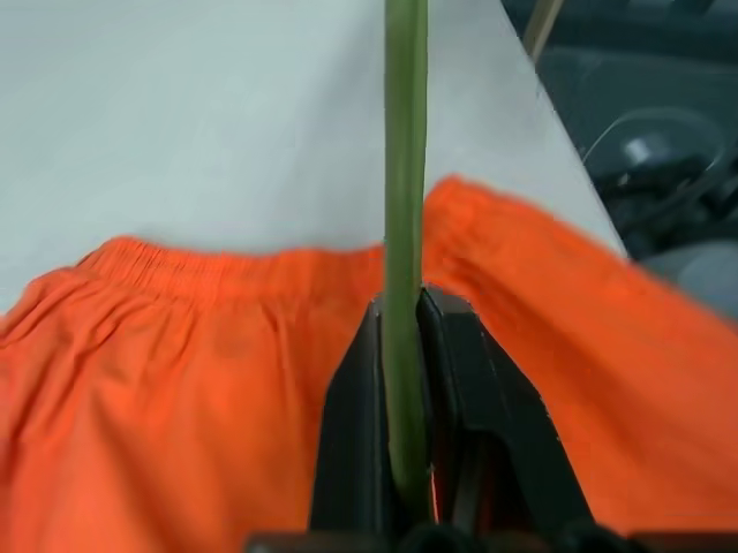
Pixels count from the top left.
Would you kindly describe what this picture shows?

A dark gripper with a green strip running up the middle of the view is over an orange garment with a gathered, elastic-looking edge, lying on a pale surface with dark, blurry items off to the upper right.

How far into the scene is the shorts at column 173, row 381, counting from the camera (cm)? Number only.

21.3

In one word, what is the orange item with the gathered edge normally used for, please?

Clothing

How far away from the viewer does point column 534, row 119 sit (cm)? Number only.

30.1

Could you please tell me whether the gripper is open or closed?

Closed, or nearly so

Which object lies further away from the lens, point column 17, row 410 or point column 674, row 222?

point column 674, row 222

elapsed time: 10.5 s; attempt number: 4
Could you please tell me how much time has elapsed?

10.5 s

